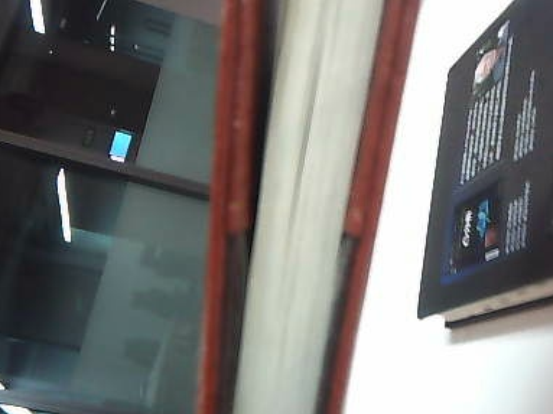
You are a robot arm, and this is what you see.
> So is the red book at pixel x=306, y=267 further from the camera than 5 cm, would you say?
Yep.
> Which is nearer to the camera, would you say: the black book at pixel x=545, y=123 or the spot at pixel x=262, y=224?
The spot at pixel x=262, y=224 is the nearer one.
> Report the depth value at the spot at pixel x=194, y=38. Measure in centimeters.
Roughly 389.1 cm.
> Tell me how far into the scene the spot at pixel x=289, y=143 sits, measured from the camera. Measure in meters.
It's 0.070 m away.
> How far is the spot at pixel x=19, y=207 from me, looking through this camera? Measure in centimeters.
Around 343.0 cm.
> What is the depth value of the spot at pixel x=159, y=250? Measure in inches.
I'd say 133.3 in.
